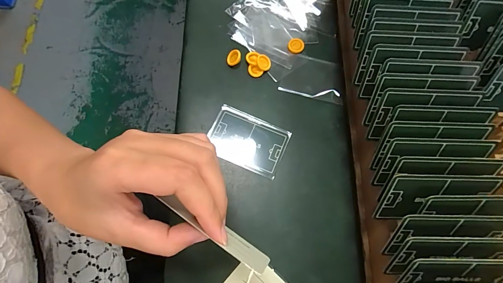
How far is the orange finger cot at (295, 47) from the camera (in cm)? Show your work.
Endpoints: (287, 46), (304, 46)
True span ≈ 2.3 cm
Span in the image = 304 − 287 = 17 px
Focal length ≈ 270 px
Distance from the camera = focal length × true span ÷ span in the image = 270 × 2.3 ÷ 17 = 36.5 cm
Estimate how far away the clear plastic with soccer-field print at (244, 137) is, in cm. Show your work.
Endpoints: (211, 126), (282, 156)
True span ≈ 8.9 cm
Span in the image = √((282 − 211)² + (156 − 126)²) = 77 px
Distance from the camera = focal length × true span ÷ span in the image = 270 × 8.9 ÷ 77 = 31.2 cm
